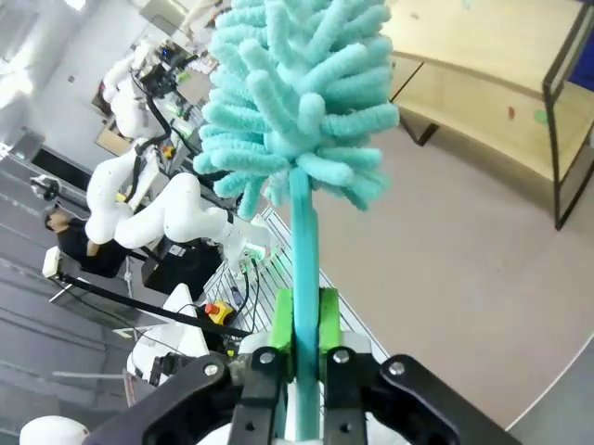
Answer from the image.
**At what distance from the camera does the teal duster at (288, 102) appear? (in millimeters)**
It's 100 mm away.

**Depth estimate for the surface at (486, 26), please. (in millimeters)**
I'd estimate 336 mm.

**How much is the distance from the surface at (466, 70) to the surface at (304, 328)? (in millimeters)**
That's roughly 382 mm.

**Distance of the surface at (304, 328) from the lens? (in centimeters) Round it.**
Its depth is about 12 cm.

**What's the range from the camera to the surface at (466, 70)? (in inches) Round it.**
It's roughly 14 in from the lens.

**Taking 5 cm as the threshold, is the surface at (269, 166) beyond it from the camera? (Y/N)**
Y

